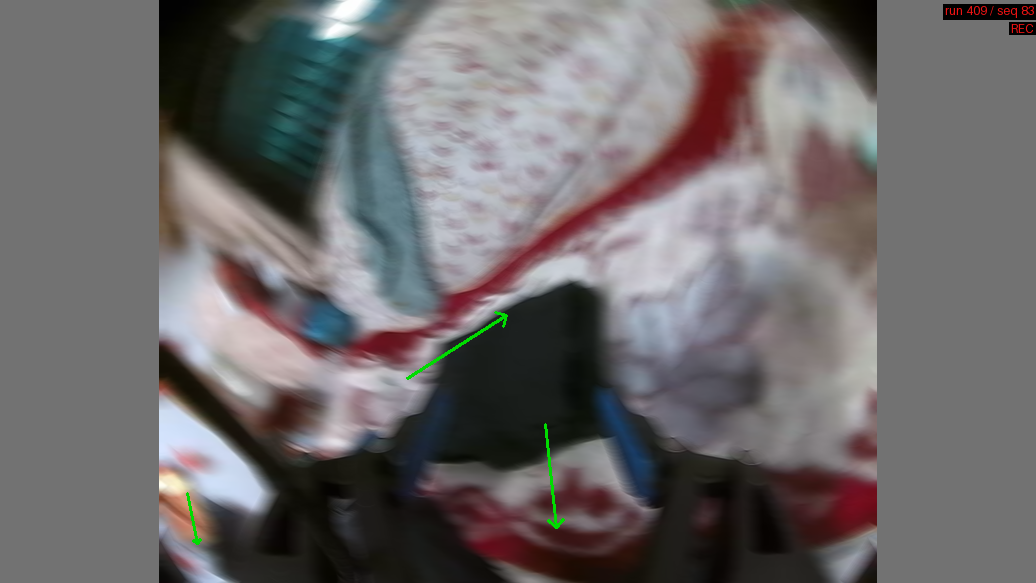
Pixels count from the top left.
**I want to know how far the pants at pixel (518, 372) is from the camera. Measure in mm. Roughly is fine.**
Around 209 mm.

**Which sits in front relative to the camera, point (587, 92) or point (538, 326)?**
I'd say point (538, 326).

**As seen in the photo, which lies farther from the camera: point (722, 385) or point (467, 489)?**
Farther: point (467, 489)

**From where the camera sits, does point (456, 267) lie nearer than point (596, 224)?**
no

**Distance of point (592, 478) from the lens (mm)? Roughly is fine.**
Somewhere near 170 mm.

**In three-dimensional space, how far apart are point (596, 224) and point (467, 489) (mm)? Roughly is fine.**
Straight line: 370 mm.

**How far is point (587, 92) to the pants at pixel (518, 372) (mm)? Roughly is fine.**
Approximately 438 mm.

